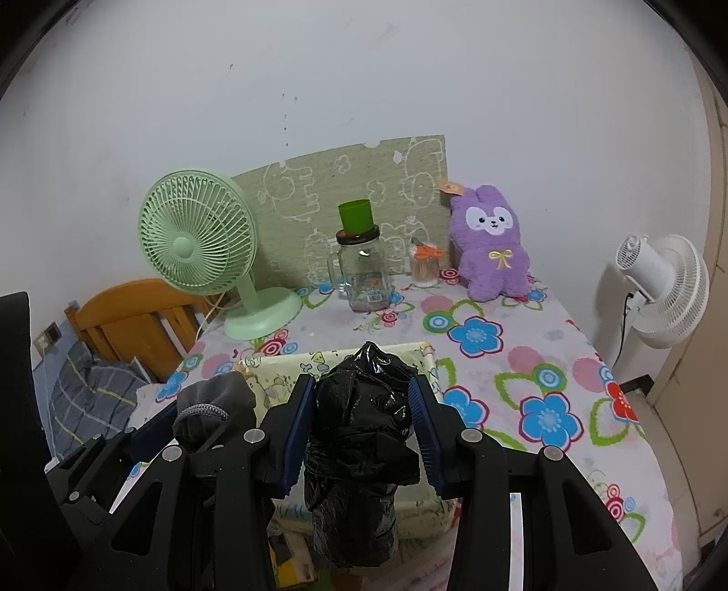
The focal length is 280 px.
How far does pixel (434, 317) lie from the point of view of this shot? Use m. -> The camera is 0.439m from pixel (434, 317).
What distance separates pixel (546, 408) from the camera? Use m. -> Looks like 0.252m.
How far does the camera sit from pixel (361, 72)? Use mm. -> Roughly 380mm from the viewpoint.
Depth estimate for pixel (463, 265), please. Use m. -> That's 0.462m.
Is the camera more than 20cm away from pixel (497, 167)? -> yes
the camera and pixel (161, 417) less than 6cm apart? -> no
